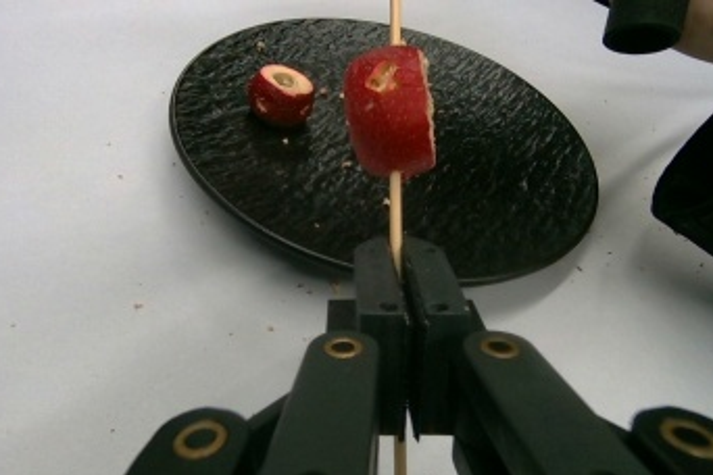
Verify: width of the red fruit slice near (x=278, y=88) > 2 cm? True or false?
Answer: True
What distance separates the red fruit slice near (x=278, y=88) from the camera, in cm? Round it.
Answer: About 21 cm
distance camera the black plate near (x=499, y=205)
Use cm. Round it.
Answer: About 21 cm
